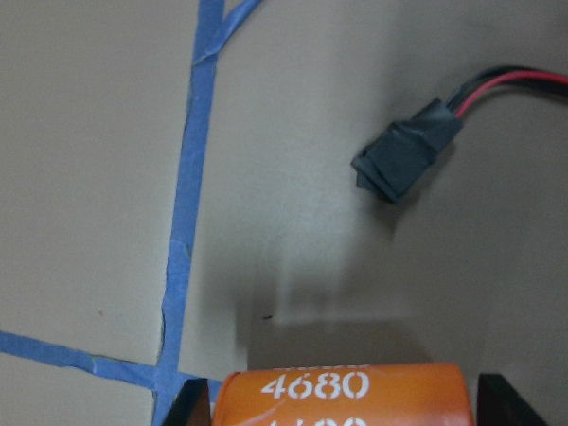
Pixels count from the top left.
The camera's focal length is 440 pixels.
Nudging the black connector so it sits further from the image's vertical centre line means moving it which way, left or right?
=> right
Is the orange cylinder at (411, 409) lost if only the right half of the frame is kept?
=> no
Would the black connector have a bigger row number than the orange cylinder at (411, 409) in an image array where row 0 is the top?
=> no
